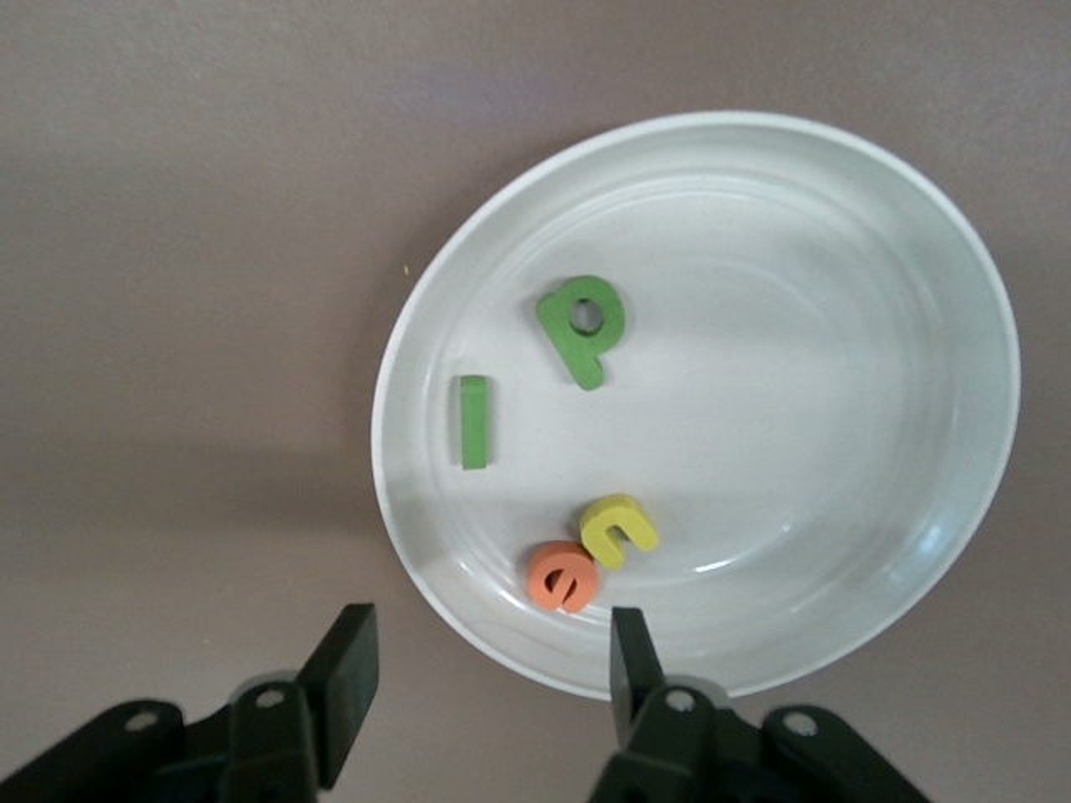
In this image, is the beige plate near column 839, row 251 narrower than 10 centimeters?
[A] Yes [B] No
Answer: [B] No
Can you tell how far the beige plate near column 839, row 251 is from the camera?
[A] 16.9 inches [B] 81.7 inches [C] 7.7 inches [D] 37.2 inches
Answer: [C] 7.7 inches
